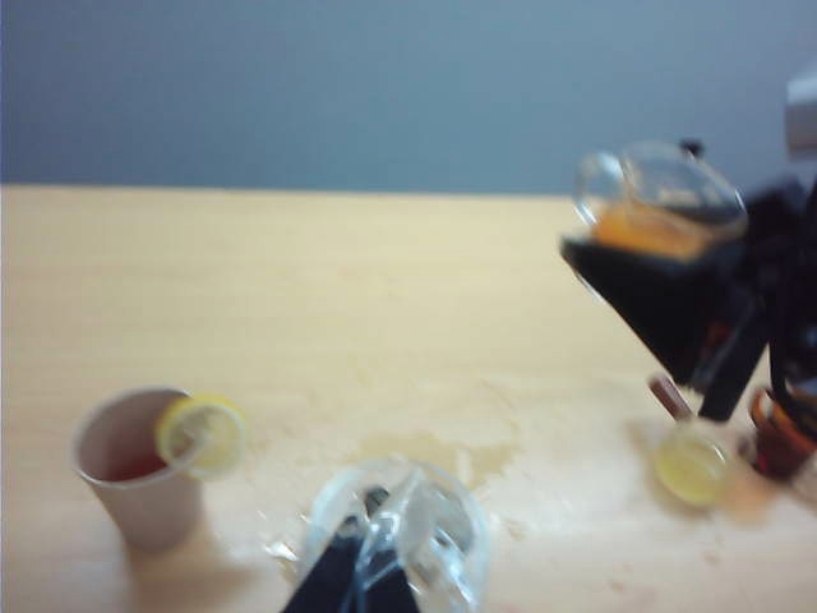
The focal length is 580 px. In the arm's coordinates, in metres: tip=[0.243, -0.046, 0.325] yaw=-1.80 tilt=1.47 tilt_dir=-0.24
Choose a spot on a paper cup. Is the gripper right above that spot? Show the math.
Paper cup: at (133, 466)
Going straight down, the gripper lands: below the image
Offset right in the image ≈ -0.166 m
Offset up in the image ≈ 0.200 m
Image right, in the arm's axes = (cos(yaw), sin(yaw)) = (cos(-1.80), sin(-1.80)) = (-0.227, -0.974)
Image up, in the arm's axes = (-sin(yaw), cos(yaw)) = (0.974, -0.227)
Move = offset right × image right + offset up × image up = -0.166 × (-0.227, -0.974) + 0.200 × (0.974, -0.227) = (0.232, 0.116) m
Target = tip + move = (0.243, -0.046) + (0.232, 0.116) = (0.475, 0.070) m
Length of the move = √(0.232² + 0.116²) = 0.259 m
Lined up (within 0.02 m)? 0.259 ≥ 0.02, so no
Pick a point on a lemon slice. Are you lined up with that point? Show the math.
Lemon slice: at (201, 436)
Going straight down, the gripper lands: below the image
Offset right in the image ≈ -0.110 m
Offset up in the image ≈ 0.186 m
Image right, in the arm's axes = (cos(yaw), sin(yaw)) = (cos(-1.80), sin(-1.80)) = (-0.227, -0.974)
Image up, in the arm's axes = (-sin(yaw), cos(yaw)) = (0.974, -0.227)
Move = offset right × image right + offset up × image up = -0.110 × (-0.227, -0.974) + 0.186 × (0.974, -0.227) = (0.206, 0.065) m
Target = tip + move = (0.243, -0.046) + (0.206, 0.065) = (0.449, 0.019) m
Length of the move = √(0.206² + 0.065²) = 0.216 m
Lined up (within 0.02 m)? 0.216 ≥ 0.02, so no
